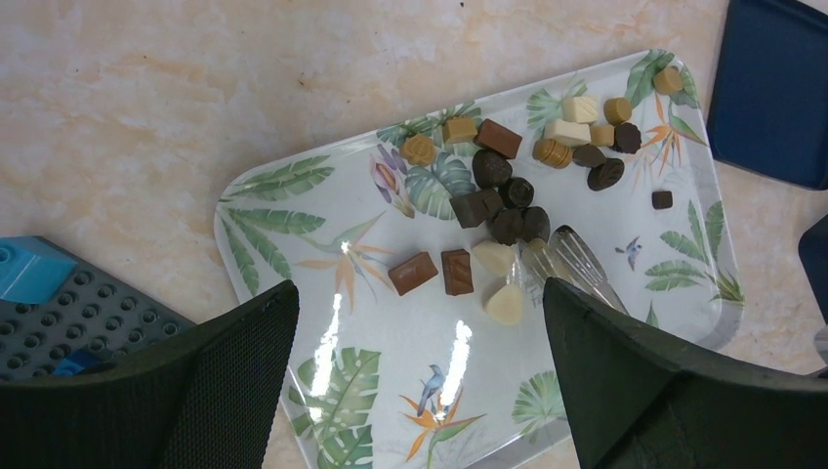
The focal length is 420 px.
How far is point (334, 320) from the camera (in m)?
0.330
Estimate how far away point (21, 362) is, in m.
0.269
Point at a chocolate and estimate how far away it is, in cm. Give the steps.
Position in the image: (415, 271)
Edge pixels: (393, 284), (431, 262)
Size in the image = sqrt((431 - 393)**2 + (284 - 262)**2) = 44 px
True size ~ 3.4 cm
Depth = focal length * true size / size in the image = 420 * 3.4 / 44 = 32.5 cm
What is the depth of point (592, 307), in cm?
11.2
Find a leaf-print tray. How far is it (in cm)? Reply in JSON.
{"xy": [421, 388], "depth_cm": 35.1}
